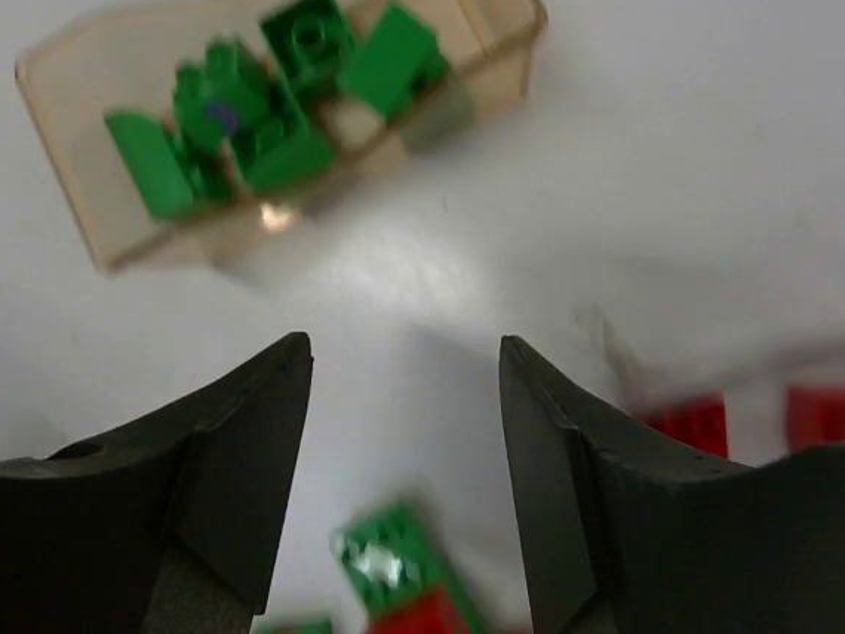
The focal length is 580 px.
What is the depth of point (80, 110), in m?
0.257
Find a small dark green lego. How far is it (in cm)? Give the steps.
Pixel: (220, 92)
Edges: (179, 124), (258, 64)
Span in the image = √((258 - 179)² + (124 - 64)²) = 99 px
True span ≈ 3.6 cm
Distance from the camera = focal length · true span / span in the image = 580 · 3.6 / 99 = 21.1 cm
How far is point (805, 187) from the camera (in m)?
0.211
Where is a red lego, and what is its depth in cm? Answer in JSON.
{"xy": [824, 415], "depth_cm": 19.2}
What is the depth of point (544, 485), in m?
0.092
